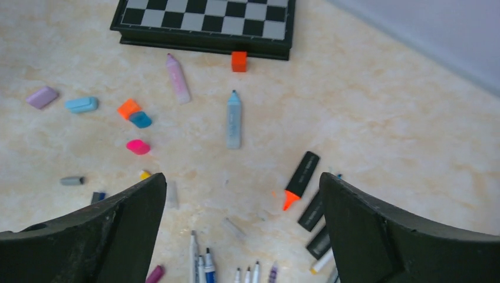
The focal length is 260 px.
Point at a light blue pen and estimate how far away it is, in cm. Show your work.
Position in the image: (233, 131)
Edge pixels: (233, 148), (234, 90)
Size in pixels = √((234 − 233)² + (148 − 90)²) = 58 px
True size ≈ 10.0 cm
Distance from the camera = focal length × true size ÷ size in pixels = 260 × 10.0 ÷ 58 = 44.8 cm
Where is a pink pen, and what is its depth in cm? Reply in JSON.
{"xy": [177, 79], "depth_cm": 43.6}
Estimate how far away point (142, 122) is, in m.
0.408
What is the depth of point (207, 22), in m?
0.441
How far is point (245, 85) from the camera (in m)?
0.447
